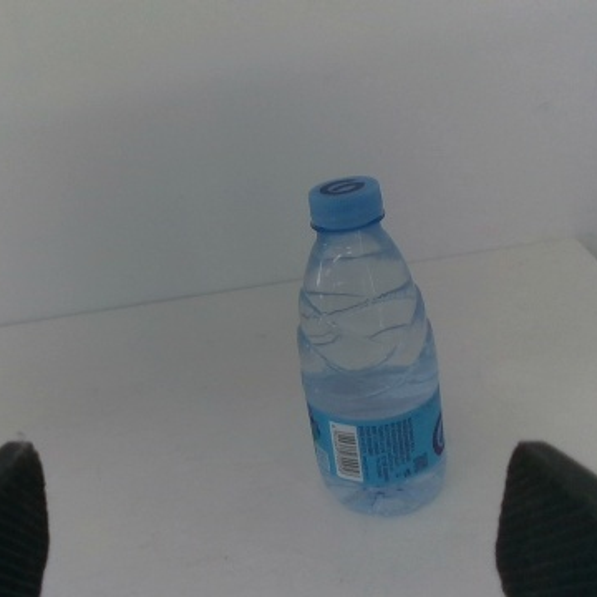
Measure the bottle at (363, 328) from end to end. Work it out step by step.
Actual size ≈ 16.4 cm
Edges: (342, 178), (390, 514)
Size in the image = sqrt((390 - 342)^2 + (514 - 178)^2) = 339 px
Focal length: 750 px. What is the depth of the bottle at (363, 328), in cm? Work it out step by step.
Distance = focal length * actual size / size in the image = 750 * 16.4 / 339 = 36.3 cm
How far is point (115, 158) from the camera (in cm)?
61.4
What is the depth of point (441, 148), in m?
0.591
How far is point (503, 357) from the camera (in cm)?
48.3
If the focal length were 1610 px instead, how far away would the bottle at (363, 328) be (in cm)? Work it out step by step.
Distance = focal length * actual size / size in the image = 1610 * 16.4 / 339 = 77.9 cm
